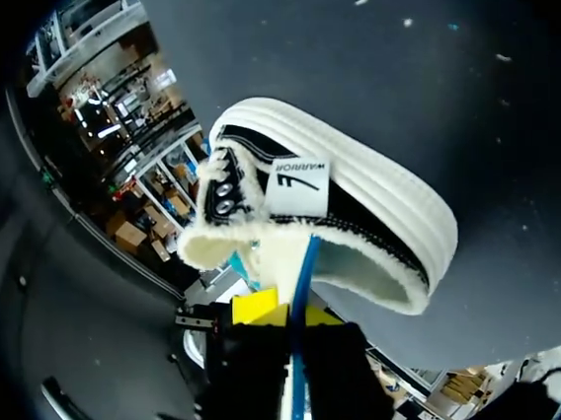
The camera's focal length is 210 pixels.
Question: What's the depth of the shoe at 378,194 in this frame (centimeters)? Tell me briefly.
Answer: In camera coordinates, the shoe at 378,194 has a depth of 9.7cm.

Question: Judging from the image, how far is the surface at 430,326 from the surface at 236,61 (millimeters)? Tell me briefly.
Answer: A string stretched from the surface at 430,326 to the surface at 236,61 would measure 360mm.

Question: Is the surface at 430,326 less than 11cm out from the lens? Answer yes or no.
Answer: no

